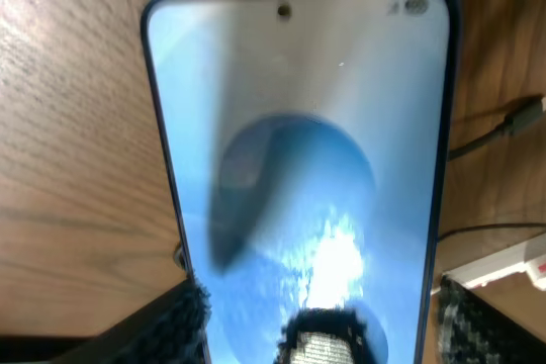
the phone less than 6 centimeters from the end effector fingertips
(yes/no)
yes

